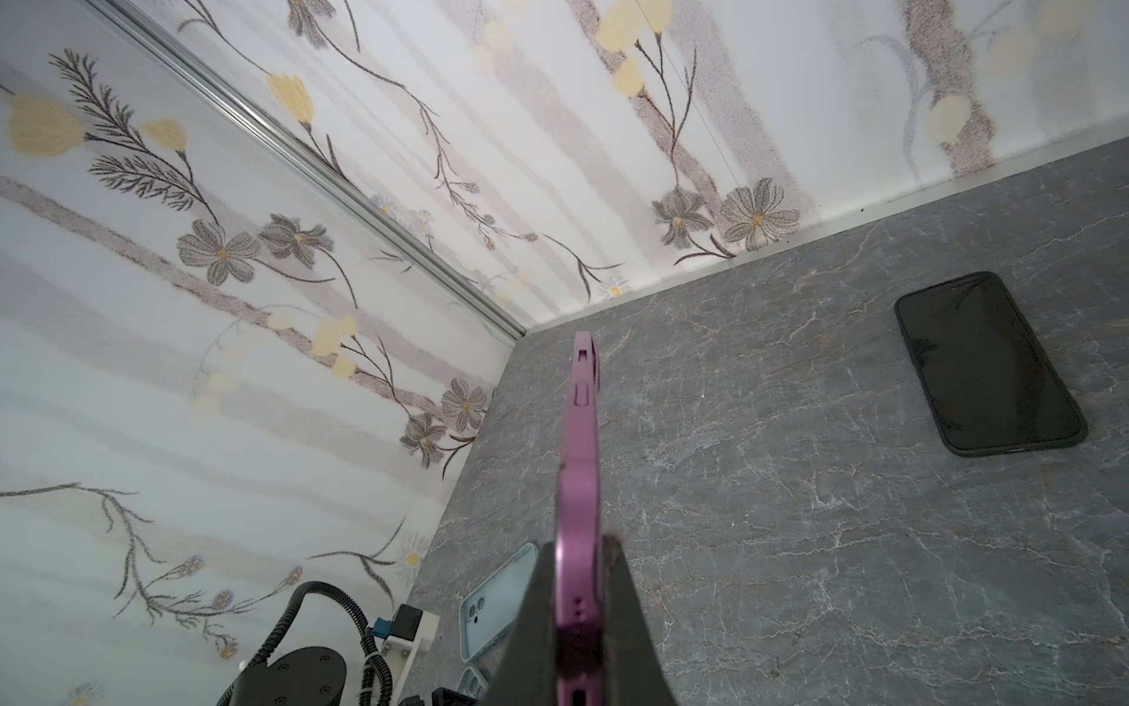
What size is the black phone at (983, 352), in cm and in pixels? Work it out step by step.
True span ≈ 14.6 cm
Opposite edges: (955, 279), (1021, 450)
Span in pixels = sqrt((1021 - 955)^2 + (450 - 279)^2) = 183 px
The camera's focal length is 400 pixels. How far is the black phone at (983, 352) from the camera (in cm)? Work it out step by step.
Depth = focal length * true span / span in pixels = 400 * 14.6 / 183 = 31.9 cm
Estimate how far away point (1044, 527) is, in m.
0.256
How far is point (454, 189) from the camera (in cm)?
70.1
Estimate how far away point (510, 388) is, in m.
0.845
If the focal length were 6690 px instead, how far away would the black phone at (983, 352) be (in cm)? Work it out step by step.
Depth = focal length * true span / span in pixels = 6690 * 14.6 / 183 = 533.7 cm
